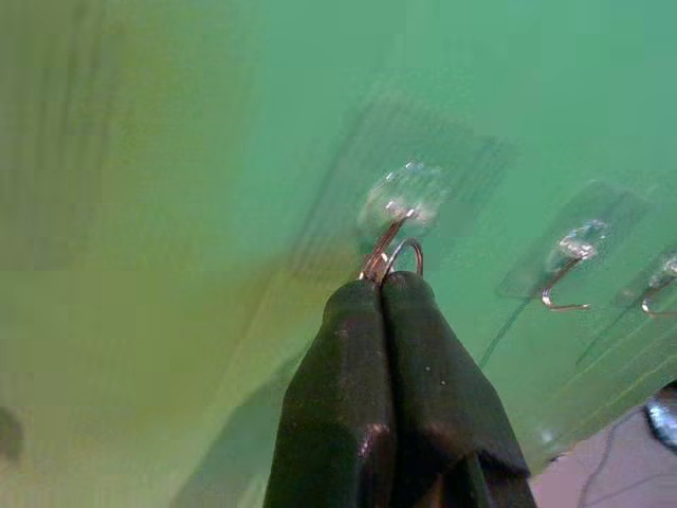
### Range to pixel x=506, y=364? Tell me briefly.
In this image, the depth of pixel x=506, y=364 is roughly 0.211 meters.

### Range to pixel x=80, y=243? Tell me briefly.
In this image, the depth of pixel x=80, y=243 is roughly 0.085 meters.

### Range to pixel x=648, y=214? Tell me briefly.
In this image, the depth of pixel x=648, y=214 is roughly 0.163 meters.

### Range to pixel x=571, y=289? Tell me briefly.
In this image, the depth of pixel x=571, y=289 is roughly 0.179 meters.

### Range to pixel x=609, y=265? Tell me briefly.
In this image, the depth of pixel x=609, y=265 is roughly 0.178 meters.

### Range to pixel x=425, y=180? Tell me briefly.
In this image, the depth of pixel x=425, y=180 is roughly 0.108 meters.

